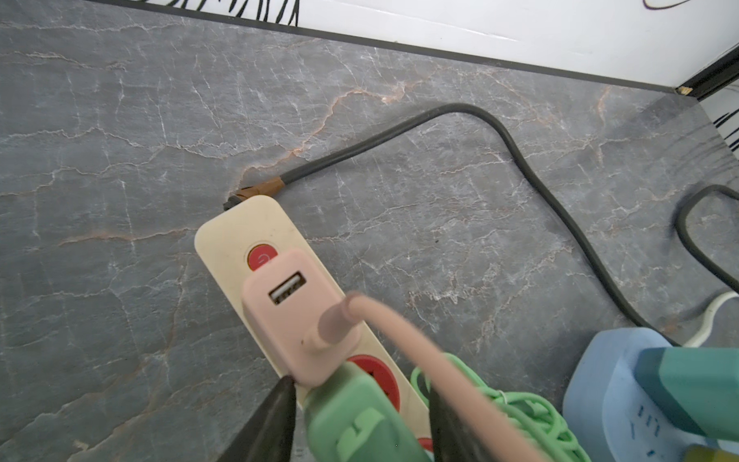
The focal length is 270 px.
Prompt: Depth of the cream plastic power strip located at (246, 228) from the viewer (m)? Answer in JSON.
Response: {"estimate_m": 0.13}

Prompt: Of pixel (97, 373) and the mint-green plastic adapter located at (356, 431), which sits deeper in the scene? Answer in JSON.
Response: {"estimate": "pixel (97, 373)"}

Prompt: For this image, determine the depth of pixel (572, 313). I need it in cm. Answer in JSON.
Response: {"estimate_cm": 22}

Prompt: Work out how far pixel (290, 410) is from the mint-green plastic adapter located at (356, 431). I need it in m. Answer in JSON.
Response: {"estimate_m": 0.02}

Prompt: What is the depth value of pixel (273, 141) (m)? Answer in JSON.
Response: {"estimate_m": 0.20}

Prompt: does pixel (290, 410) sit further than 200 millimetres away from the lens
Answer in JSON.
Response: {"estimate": false}

